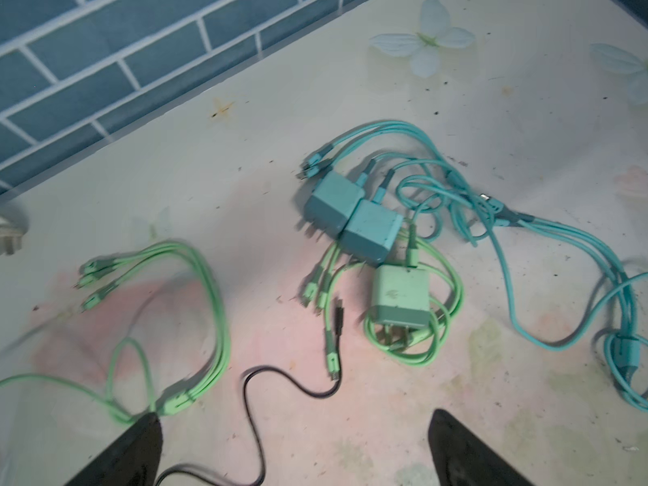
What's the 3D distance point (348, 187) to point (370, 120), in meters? 0.099 meters
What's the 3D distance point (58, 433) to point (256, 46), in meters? 0.441 meters
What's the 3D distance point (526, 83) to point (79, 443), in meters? 0.555 meters
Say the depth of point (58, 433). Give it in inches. About 7.8 inches from the camera.
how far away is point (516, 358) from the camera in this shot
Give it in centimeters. About 24.9 centimeters from the camera.
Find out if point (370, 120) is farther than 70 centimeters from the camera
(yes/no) No.
